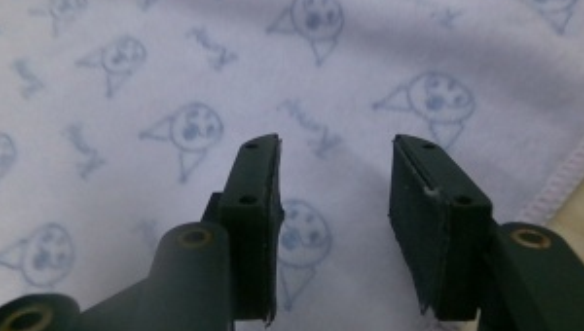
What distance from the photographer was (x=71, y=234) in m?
0.151

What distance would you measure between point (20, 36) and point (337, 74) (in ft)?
0.553

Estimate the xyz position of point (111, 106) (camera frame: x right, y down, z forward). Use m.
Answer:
(-0.076, -0.025, 0.180)

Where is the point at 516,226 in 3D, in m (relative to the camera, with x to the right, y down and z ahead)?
(0.038, 0.010, 0.071)

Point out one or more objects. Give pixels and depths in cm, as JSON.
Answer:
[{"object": "towel", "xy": [129, 28], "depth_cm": 19.6}]

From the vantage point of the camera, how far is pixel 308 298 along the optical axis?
0.383 ft

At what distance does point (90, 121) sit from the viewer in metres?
0.179

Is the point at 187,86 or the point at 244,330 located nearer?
the point at 244,330

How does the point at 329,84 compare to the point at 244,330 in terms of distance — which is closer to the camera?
the point at 244,330

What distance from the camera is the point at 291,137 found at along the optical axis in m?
0.144

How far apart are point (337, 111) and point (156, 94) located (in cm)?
8.0

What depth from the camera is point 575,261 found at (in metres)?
0.062

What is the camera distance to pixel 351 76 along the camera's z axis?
0.152 meters

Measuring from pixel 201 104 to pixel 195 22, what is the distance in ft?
0.146

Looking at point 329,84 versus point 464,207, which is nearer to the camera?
point 464,207

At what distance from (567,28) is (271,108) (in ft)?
0.363

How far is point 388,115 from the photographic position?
137 mm

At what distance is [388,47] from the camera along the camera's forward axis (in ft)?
0.512
